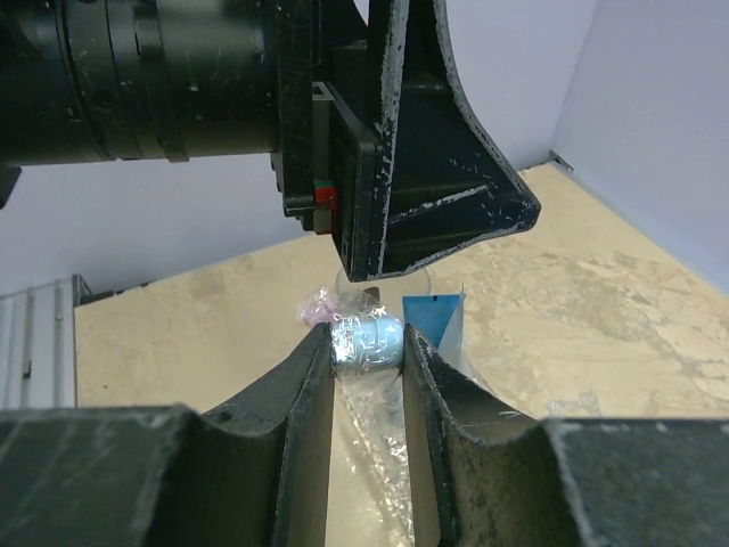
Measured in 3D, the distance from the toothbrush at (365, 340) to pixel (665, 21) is 63.0 cm.
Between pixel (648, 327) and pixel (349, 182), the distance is 48.5 cm.
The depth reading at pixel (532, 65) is 62.9 cm.
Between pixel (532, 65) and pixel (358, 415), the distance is 53.5 cm.
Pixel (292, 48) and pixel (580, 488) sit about 13.0 cm from each other.
